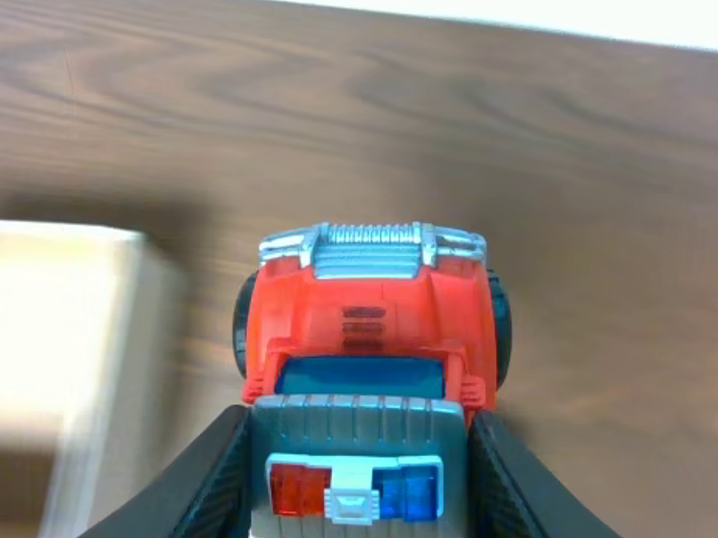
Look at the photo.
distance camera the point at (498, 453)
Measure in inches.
3.1

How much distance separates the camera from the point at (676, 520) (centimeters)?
35.1

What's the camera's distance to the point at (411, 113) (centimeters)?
43.7

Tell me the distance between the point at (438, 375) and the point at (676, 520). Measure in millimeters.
370

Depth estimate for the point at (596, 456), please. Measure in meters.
0.362

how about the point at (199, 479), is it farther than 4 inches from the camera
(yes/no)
No.

